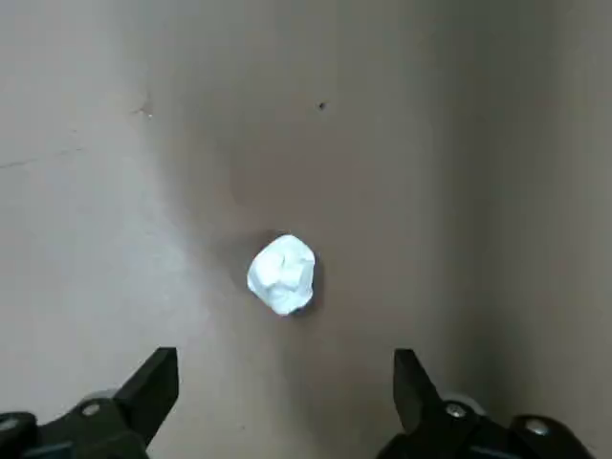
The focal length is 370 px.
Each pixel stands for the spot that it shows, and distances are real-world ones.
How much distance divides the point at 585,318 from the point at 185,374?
0.299 m

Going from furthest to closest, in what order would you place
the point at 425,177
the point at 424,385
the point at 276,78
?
the point at 425,177 > the point at 276,78 > the point at 424,385

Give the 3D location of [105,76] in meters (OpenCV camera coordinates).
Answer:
(-0.114, -0.090, 0.207)

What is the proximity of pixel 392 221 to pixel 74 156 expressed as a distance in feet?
0.654

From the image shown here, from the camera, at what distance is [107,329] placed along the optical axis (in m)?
0.250

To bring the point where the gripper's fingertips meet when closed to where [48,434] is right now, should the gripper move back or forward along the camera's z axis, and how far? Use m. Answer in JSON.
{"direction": "back", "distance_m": 0.061}

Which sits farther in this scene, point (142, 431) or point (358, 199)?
point (358, 199)

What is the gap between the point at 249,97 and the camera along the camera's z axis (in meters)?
0.216

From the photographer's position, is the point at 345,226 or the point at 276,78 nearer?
the point at 276,78

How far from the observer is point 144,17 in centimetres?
20.1

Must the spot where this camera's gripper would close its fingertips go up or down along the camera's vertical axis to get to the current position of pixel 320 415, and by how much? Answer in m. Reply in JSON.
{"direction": "down", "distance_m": 0.088}

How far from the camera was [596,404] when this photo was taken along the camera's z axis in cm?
30.0

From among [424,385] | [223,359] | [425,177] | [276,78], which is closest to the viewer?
[424,385]

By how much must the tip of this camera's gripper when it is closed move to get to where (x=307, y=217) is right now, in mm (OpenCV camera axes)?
(8, -62, 83)

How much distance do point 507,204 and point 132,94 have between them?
0.800 ft

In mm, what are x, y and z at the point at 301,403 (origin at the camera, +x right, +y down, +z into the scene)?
(-4, 127, 278)

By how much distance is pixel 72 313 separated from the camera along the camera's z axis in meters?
0.245

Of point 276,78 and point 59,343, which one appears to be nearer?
point 276,78

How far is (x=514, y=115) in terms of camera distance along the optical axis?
0.230m

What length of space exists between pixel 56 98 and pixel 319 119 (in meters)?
0.151

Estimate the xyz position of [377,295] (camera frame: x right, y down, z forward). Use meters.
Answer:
(0.048, 0.042, 0.258)

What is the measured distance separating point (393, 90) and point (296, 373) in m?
0.203

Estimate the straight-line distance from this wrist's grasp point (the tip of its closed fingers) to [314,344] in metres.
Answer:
0.113

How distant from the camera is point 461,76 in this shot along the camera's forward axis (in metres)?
0.221

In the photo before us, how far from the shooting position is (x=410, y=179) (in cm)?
23.7

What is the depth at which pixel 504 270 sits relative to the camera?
0.260 m

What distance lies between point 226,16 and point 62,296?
202 millimetres
